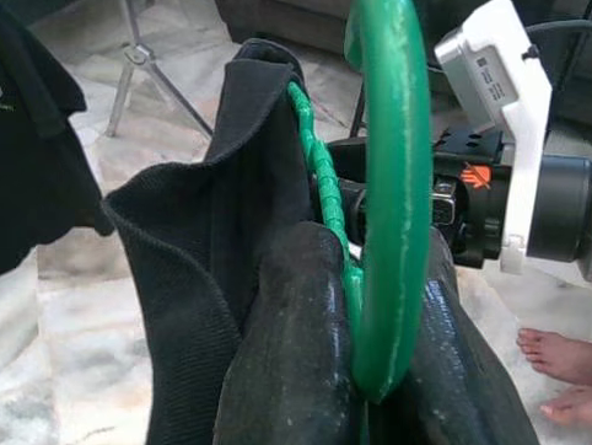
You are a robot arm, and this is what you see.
Prompt: Which has more distance from the camera: the point at (120, 119) or the point at (1, 417)? Answer in a sentence.
Response: In terms of distance to the camera, between the point at (1, 417) and the point at (120, 119) the larger belongs to the point at (120, 119).

Prompt: Which has more distance from the camera: the point at (570, 375) or the point at (516, 95)? Answer in a sentence.
Response: In terms of distance to the camera, between the point at (516, 95) and the point at (570, 375) the larger belongs to the point at (570, 375).

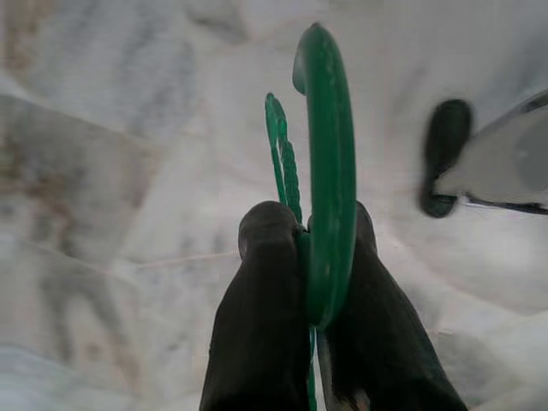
Prompt: Which has more distance from the camera: the point at (489, 339) or the point at (52, 275)? Answer in a sentence.
Response: In terms of distance to the camera, between the point at (52, 275) and the point at (489, 339) the larger belongs to the point at (52, 275).

Prompt: Which has more distance from the camera: the point at (96, 232) or the point at (472, 235)? Answer in a sentence.
Response: In terms of distance to the camera, between the point at (472, 235) and the point at (96, 232) the larger belongs to the point at (96, 232).

